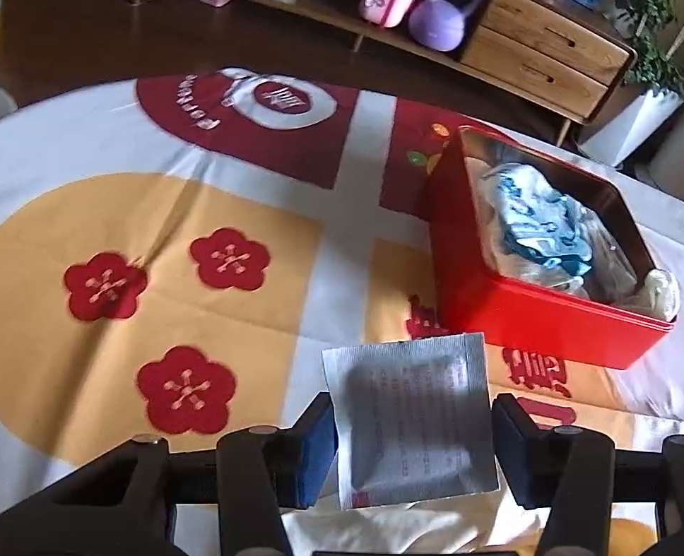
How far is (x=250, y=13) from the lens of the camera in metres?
1.684

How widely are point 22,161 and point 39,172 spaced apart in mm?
21

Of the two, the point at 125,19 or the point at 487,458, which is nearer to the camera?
the point at 487,458

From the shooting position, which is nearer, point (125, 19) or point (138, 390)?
point (138, 390)

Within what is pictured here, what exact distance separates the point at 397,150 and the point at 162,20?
140.5cm

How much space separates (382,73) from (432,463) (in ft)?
5.522

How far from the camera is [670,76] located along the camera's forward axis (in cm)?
144.3

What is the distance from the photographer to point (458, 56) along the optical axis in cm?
154.8

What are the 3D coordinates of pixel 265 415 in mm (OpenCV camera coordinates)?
(-42, 72, 274)

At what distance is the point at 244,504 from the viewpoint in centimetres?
7.5

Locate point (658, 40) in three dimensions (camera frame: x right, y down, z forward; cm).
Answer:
(108.7, -85.1, 148.1)

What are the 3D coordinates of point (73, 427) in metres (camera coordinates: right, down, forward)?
(-0.137, 0.073, 0.234)

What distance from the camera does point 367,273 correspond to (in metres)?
0.366

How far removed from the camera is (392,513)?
240 millimetres

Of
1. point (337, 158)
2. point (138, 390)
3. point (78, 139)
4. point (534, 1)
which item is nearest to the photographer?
point (138, 390)

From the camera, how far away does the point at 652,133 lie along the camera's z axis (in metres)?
1.734

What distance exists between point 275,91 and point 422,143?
0.501 feet

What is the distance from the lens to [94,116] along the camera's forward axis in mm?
390

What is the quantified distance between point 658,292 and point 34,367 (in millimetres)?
416

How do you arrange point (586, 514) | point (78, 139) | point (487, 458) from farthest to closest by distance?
point (78, 139) > point (487, 458) > point (586, 514)

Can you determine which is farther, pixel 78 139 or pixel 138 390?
pixel 78 139

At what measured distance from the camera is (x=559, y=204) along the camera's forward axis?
1.349ft

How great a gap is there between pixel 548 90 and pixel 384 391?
66.27 inches
